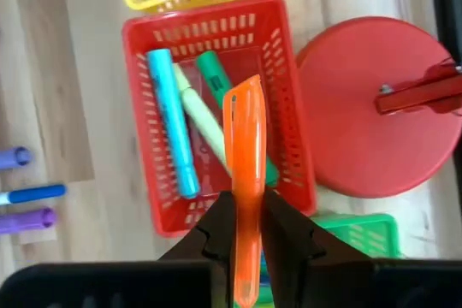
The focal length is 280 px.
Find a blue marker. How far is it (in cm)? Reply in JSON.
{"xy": [160, 59], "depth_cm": 20.6}
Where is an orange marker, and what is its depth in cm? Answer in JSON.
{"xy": [244, 98], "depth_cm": 9.4}
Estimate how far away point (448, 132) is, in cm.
21.6
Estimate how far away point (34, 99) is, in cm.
24.8
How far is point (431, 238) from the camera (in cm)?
24.5
